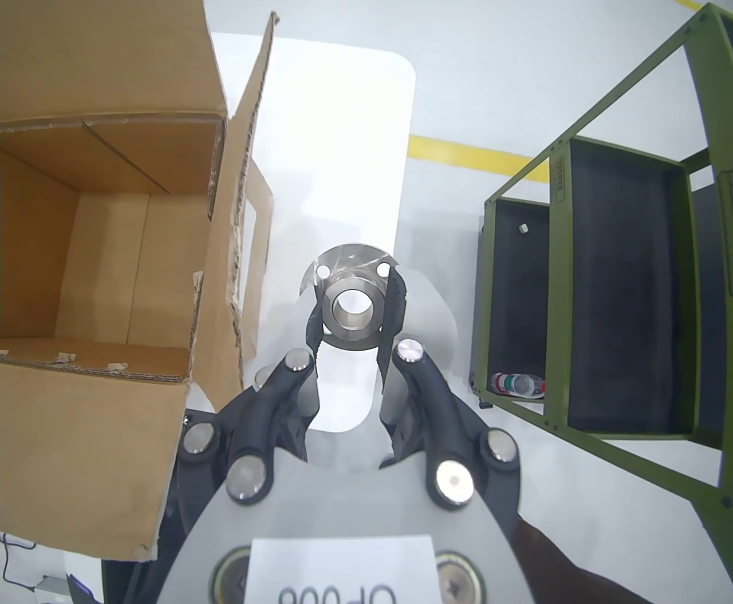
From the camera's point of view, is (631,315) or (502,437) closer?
(502,437)

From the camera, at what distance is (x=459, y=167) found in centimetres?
107.8

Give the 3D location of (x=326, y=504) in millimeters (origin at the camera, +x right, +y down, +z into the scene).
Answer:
(-6, 44, 56)

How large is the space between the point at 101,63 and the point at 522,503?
142.1 cm

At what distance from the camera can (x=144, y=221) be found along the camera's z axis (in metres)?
0.392

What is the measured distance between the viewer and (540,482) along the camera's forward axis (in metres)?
0.924

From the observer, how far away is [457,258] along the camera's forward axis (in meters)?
1.026

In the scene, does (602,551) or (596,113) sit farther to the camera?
(602,551)

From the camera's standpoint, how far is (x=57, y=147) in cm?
28.4

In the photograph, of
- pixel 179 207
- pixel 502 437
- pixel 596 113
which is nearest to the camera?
pixel 502 437

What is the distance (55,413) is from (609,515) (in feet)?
5.205

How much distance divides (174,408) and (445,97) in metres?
1.373

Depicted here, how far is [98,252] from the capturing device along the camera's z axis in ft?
1.264

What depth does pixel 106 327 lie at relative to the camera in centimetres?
37.4

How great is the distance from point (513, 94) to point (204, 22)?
54.75 inches

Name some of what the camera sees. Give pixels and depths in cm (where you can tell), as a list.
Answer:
- metal flange (349, 257)
- open box (113, 74): 21.7 cm

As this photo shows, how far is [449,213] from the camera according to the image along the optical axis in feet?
3.449

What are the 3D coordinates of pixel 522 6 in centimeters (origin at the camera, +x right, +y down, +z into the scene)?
(80.6, -138.2, 116.0)
